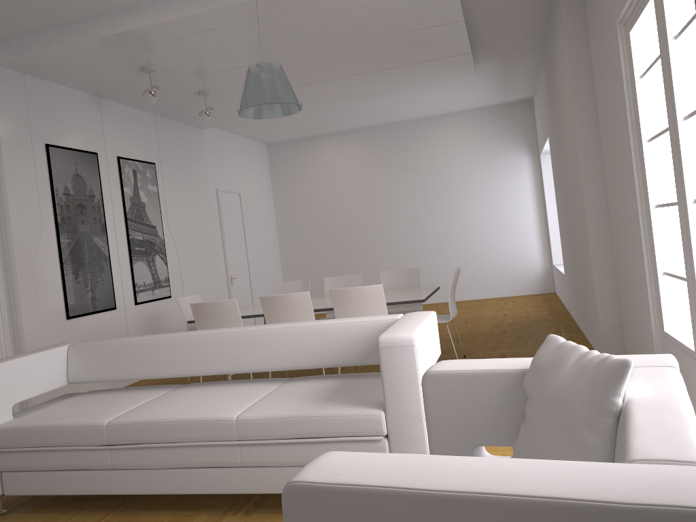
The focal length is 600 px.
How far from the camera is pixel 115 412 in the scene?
3.33m

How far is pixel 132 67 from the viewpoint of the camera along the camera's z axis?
19.9ft

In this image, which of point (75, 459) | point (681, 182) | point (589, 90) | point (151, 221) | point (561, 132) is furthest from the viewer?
point (151, 221)

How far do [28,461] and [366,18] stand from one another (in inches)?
172

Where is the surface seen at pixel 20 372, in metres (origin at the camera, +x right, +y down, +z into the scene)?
(-1.96, 0.74, 3.60)

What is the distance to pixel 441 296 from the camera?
11.4m

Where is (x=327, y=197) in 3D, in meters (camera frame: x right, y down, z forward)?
(-0.41, -1.01, 11.90)

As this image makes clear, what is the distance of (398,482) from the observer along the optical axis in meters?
1.12

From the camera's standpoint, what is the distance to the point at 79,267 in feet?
20.6

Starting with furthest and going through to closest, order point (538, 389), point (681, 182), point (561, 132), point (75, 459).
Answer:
point (561, 132)
point (75, 459)
point (681, 182)
point (538, 389)

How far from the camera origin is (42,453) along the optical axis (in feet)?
10.8

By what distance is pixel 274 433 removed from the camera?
115 inches

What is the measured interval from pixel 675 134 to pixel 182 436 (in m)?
2.88

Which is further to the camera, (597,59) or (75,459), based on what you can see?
(597,59)

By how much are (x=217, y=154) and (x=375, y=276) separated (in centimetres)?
381

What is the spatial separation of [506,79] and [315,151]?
4.19 m

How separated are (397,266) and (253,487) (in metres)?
8.76

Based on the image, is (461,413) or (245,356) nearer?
(461,413)

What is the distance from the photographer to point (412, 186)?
11444mm

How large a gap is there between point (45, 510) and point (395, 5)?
4594 mm

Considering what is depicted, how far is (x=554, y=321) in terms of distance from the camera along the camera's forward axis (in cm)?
771

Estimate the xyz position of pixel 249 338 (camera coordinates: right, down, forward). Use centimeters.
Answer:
(-60, 54, 363)

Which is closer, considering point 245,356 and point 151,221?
point 245,356
